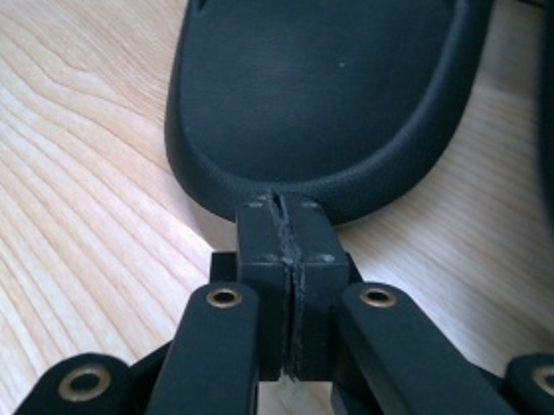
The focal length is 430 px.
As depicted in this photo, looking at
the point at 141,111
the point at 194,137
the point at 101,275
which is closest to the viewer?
the point at 194,137

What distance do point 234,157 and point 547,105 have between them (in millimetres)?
68

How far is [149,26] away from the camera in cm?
18.8

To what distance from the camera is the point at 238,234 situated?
0.275 ft

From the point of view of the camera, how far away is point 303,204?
9.3 cm

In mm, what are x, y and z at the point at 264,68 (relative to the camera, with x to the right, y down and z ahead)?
(-4, -42, 128)

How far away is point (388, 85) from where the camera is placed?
0.354 feet

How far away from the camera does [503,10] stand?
0.163 meters

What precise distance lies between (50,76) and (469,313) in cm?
18.3

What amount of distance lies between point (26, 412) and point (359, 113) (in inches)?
3.52

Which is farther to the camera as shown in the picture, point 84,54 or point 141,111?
point 84,54

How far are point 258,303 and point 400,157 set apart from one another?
4.8 cm

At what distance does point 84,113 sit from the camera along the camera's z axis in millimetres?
166

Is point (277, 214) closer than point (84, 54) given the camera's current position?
Yes

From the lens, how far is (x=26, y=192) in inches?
5.89

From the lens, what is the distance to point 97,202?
0.143 metres

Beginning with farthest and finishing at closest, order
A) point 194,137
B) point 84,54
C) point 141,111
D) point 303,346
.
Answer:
point 84,54
point 141,111
point 194,137
point 303,346

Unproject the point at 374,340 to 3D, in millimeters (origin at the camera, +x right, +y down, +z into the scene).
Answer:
(13, 19, 61)

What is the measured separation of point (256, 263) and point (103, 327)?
0.070 m

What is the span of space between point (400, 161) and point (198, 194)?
0.156 feet

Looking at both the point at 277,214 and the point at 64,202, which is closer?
the point at 277,214

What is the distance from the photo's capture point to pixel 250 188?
0.323 ft

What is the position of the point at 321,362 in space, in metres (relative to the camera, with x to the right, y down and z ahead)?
(0.008, 0.028, 0.080)
